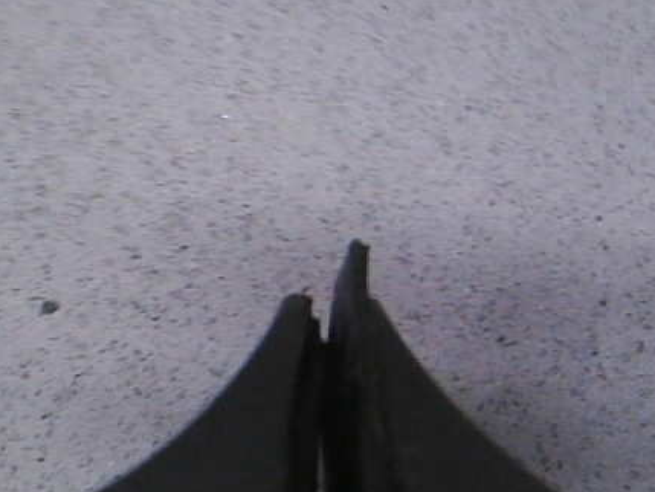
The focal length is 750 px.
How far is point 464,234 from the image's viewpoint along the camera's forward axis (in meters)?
0.30

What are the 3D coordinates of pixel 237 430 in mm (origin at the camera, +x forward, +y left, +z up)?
(81, 9, -19)

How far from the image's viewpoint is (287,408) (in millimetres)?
86

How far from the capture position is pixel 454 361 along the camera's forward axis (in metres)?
0.29

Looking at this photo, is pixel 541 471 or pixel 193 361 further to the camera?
pixel 193 361

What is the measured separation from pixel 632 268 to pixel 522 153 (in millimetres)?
61

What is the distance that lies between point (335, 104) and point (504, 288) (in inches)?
4.20

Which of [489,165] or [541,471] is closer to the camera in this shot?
[541,471]

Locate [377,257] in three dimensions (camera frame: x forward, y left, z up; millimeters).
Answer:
(301, -20, -5)

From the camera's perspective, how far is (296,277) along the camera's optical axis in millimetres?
304

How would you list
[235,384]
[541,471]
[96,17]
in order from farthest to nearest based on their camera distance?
[96,17] > [541,471] > [235,384]

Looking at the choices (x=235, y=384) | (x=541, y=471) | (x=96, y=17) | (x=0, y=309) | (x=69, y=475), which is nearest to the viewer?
(x=235, y=384)

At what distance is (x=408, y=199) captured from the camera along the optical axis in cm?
30.7

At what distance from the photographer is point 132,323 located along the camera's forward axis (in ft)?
1.01

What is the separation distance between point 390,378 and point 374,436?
1.2 cm

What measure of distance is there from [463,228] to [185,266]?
115 mm

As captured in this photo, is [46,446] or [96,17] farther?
[96,17]

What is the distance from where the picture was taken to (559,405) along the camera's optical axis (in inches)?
10.91

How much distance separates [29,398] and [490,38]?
0.792 feet

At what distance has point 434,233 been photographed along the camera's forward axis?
0.30 m

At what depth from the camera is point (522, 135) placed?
0.31 m

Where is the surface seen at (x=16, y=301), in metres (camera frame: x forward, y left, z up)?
(0.318, 0.129, -0.023)

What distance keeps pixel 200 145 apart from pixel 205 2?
0.243ft
